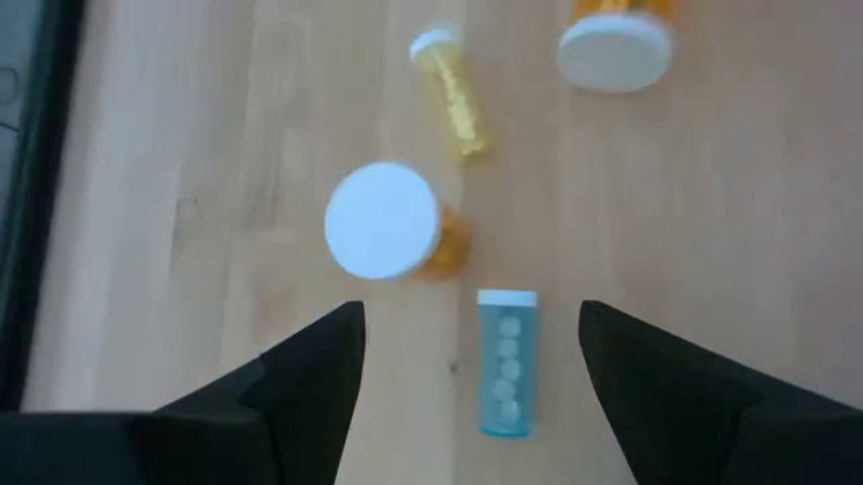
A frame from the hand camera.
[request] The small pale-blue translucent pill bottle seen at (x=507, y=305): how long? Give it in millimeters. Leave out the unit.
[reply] 62
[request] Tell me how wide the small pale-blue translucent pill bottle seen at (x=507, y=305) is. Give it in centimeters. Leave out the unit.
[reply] 2.3
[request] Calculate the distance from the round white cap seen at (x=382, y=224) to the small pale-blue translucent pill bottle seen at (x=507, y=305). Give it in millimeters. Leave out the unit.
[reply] 63
